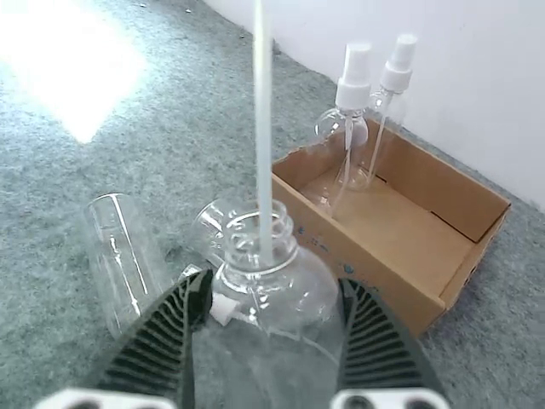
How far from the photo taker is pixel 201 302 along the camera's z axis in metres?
0.115

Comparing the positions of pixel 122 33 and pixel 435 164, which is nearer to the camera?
pixel 435 164

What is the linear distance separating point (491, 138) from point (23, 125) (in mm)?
490

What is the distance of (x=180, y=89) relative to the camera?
45.2 centimetres

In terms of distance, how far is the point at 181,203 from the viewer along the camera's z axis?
0.323m

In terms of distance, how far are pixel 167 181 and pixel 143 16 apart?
367 mm

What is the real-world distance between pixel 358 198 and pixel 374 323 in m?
0.286

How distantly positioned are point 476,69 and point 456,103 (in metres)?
0.043

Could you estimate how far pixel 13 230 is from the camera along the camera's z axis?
26.9cm

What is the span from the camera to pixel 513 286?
0.345 m

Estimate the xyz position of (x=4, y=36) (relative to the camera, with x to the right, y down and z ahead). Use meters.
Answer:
(-0.327, -0.200, 0.450)

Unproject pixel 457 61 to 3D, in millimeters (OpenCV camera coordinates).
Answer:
(202, -164, 441)

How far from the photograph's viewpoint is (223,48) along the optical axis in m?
0.558

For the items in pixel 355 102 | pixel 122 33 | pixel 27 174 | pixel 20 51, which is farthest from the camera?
pixel 122 33

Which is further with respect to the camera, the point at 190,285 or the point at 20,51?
the point at 20,51

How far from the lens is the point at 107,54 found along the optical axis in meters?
0.472

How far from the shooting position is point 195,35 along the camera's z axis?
22.35 inches

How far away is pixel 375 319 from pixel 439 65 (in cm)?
43.6

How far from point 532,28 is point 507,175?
0.159 m

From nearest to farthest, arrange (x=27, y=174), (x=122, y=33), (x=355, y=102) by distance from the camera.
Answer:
(x=355, y=102) → (x=27, y=174) → (x=122, y=33)

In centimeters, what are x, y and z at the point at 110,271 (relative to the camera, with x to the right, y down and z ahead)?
(-11.6, 4.5, 26.1)

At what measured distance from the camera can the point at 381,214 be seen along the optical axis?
0.370 metres
